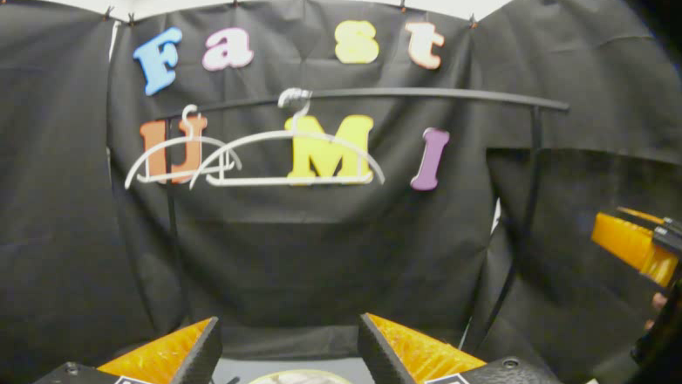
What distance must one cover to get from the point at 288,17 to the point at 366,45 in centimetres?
35.5

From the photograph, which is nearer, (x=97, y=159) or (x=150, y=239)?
(x=97, y=159)

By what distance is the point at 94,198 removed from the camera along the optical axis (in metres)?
0.795

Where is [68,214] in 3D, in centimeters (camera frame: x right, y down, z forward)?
(-101.0, 8.5, 66.9)

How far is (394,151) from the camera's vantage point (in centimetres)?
108.4

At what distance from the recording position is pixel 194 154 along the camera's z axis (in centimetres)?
99.2

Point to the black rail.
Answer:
(410,92)

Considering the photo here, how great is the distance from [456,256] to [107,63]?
73.63 inches

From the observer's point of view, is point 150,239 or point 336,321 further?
point 336,321

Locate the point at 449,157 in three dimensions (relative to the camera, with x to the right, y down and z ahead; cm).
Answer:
(44.7, -15.9, 107.5)

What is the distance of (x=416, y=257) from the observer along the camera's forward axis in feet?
3.787

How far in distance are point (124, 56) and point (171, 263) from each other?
115.8cm

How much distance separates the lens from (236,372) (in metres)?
1.088

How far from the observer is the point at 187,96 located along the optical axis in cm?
96.6

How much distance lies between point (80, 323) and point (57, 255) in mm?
355

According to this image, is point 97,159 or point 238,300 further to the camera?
point 238,300

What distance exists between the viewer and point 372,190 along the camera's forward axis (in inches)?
43.20

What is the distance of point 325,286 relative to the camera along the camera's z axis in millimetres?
1169
